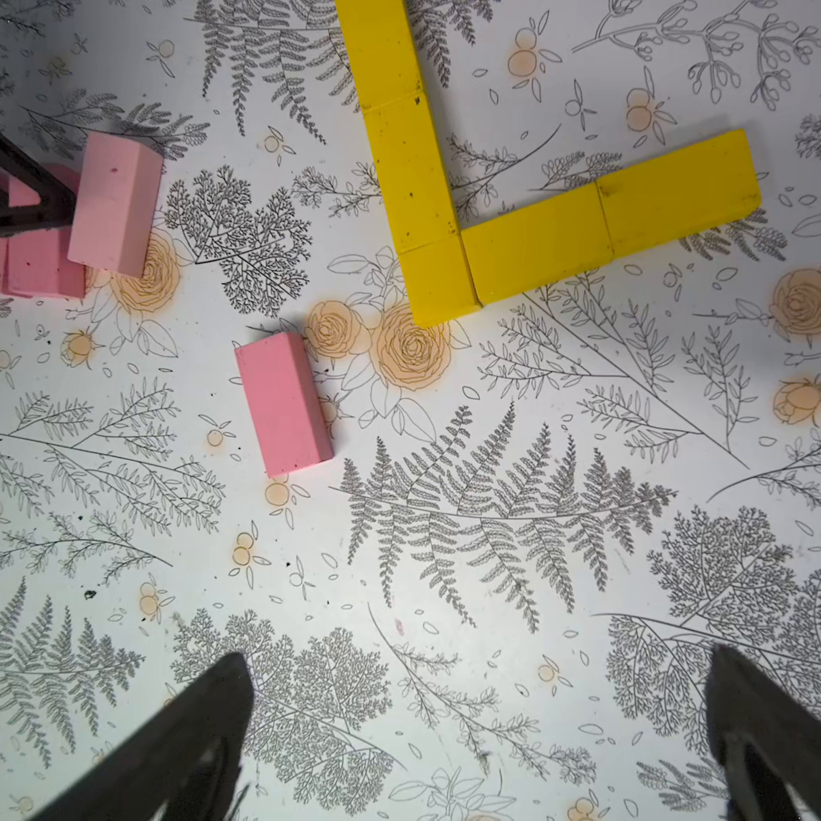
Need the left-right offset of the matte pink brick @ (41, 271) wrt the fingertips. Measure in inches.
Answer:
8.8 in left.
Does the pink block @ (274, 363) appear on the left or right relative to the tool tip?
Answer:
Left.
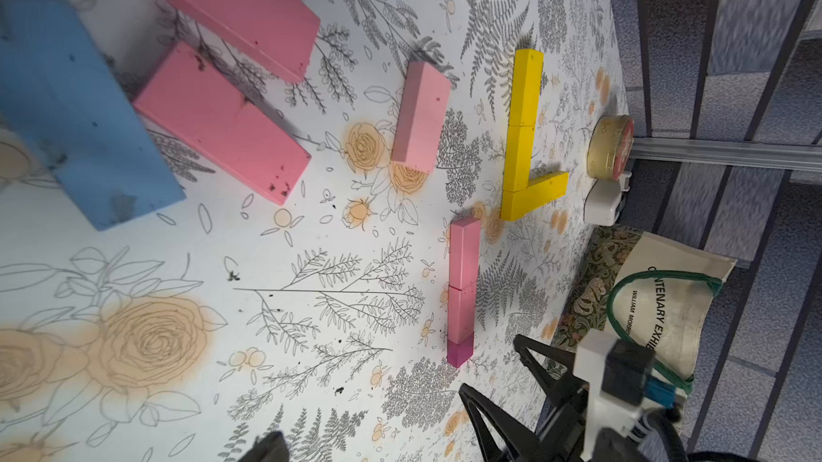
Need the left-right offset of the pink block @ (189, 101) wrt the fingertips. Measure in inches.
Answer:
3.7 in left.
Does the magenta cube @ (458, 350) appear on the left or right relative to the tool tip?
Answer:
Right.
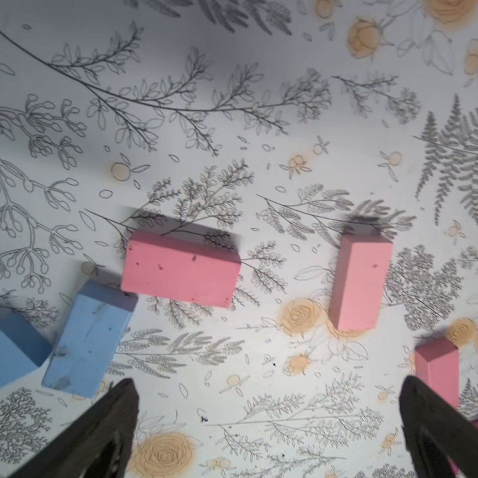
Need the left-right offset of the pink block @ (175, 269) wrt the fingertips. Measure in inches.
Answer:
1.9 in left.
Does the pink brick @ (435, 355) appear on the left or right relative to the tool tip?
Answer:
Right.
